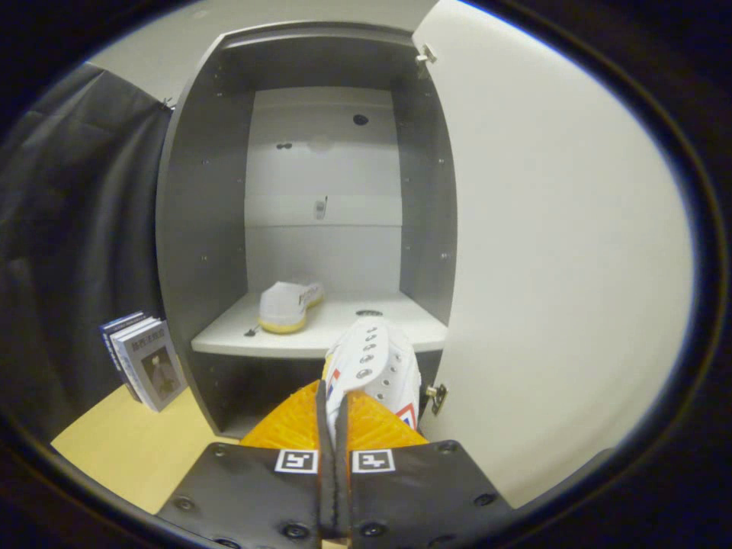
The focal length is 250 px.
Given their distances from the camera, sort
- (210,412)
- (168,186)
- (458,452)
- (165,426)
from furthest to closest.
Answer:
1. (165,426)
2. (210,412)
3. (168,186)
4. (458,452)

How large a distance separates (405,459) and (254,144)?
2.037ft

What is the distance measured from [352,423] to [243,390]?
411mm

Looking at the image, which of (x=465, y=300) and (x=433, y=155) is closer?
(x=465, y=300)

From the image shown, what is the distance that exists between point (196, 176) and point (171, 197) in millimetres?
71

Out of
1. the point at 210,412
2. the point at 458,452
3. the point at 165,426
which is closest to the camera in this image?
the point at 458,452

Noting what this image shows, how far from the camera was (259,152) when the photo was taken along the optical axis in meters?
0.455

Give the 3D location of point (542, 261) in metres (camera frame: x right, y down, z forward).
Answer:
(0.142, -0.014, 0.163)

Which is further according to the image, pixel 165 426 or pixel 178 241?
pixel 165 426

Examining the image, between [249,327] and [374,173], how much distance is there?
42.8cm

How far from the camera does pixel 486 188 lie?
8.95 inches

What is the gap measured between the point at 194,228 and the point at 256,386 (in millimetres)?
355

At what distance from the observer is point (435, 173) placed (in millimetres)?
346

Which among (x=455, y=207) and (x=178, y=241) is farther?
(x=455, y=207)

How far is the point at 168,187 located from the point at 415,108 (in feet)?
1.439

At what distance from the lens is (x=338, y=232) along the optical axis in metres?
0.511

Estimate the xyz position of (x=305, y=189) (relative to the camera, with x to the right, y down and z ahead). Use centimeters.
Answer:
(-12.2, -20.6, 48.5)

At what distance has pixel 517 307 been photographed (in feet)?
0.624

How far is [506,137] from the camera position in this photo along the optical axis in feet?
0.575

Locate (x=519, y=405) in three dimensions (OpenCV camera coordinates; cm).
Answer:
(14.2, 12.8, 16.0)

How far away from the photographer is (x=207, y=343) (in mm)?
245

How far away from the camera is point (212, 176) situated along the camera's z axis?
0.988ft

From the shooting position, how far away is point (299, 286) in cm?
31.7
